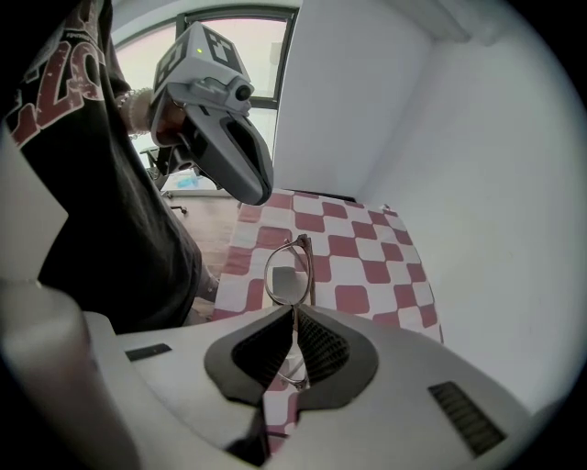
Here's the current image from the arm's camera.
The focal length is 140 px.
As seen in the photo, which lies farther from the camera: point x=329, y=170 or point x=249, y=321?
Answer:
Point x=329, y=170.
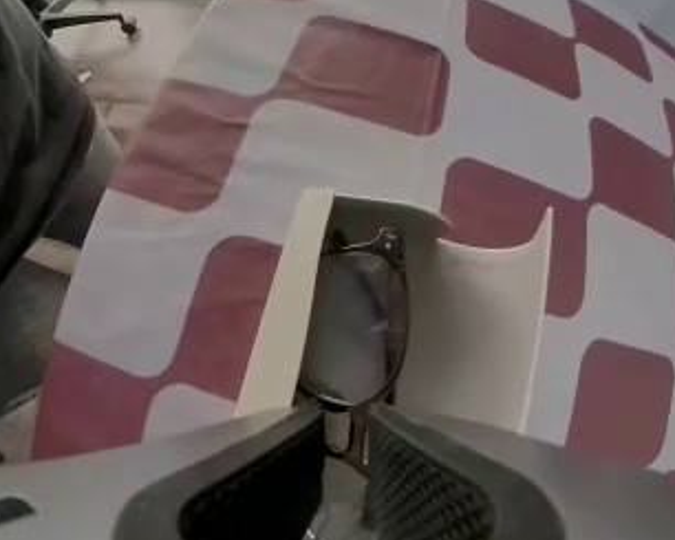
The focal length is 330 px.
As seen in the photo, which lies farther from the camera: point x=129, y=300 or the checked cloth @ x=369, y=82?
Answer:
The checked cloth @ x=369, y=82.
